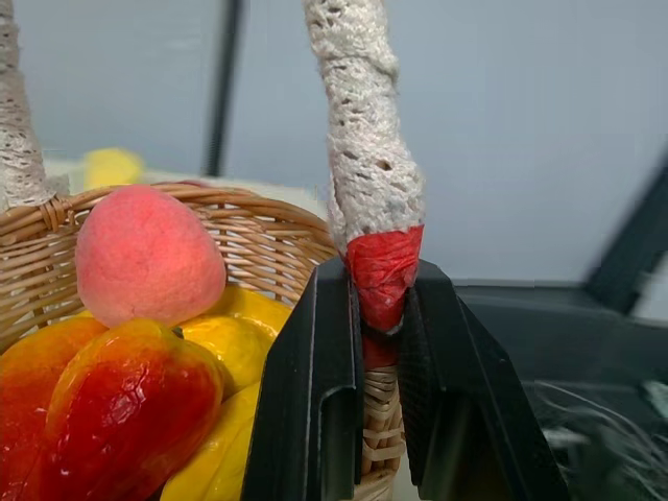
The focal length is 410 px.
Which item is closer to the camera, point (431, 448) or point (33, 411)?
point (431, 448)

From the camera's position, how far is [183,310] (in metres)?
0.184

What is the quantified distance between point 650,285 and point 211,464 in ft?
3.743

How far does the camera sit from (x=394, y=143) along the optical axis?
7.5 cm

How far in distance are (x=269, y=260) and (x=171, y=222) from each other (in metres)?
0.071

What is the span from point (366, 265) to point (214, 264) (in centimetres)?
13.7

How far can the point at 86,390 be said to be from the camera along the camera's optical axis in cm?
11.9

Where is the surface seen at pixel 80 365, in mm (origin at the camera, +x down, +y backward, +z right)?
(37, -130, -79)

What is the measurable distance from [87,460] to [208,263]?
95 millimetres

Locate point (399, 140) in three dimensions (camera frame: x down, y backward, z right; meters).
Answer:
(-0.020, -0.076, 0.013)

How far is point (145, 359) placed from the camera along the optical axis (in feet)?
0.420

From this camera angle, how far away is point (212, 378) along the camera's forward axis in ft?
0.469

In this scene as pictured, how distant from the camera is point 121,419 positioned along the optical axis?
11.7 cm

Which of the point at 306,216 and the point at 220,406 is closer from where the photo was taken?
the point at 220,406

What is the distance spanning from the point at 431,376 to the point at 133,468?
103 mm

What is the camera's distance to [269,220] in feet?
0.770

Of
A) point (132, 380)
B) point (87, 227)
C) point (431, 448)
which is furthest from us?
point (87, 227)

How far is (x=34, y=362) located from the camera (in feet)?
0.536

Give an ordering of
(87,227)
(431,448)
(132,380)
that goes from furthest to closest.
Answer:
(87,227)
(132,380)
(431,448)

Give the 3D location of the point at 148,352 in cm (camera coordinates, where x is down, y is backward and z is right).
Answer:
(3.3, -13.1, -5.8)

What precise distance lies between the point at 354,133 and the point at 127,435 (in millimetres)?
106

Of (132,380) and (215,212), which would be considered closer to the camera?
(132,380)

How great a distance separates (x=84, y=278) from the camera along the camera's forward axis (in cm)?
17.5
